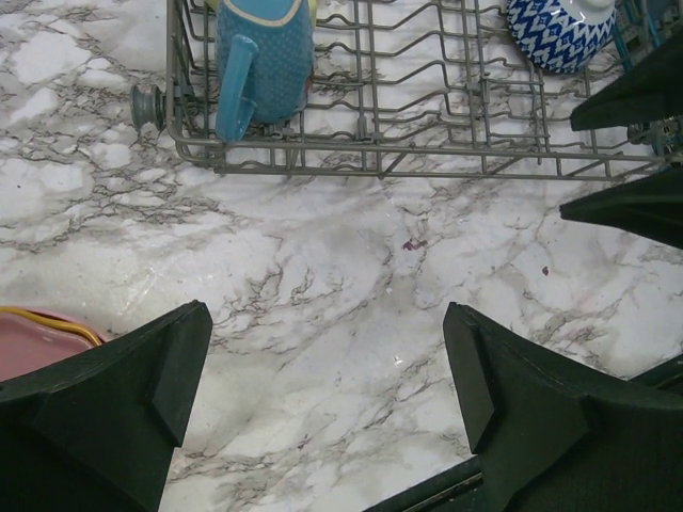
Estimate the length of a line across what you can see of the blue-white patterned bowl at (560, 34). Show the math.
Actual span ≈ 9.3 cm
Opposite edges: (512, 36), (608, 36)
Apparent span = 608 − 512 = 96 px
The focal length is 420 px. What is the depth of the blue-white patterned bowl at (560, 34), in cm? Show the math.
Depth = focal length × actual span / apparent span = 420 × 9.3 / 96 = 40.7 cm
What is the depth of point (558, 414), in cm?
7.5
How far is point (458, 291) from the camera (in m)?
0.407
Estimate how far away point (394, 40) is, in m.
0.418
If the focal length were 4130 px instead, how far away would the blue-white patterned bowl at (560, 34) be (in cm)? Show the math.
Depth = focal length × actual span / apparent span = 4130 × 9.3 / 96 = 400.1 cm
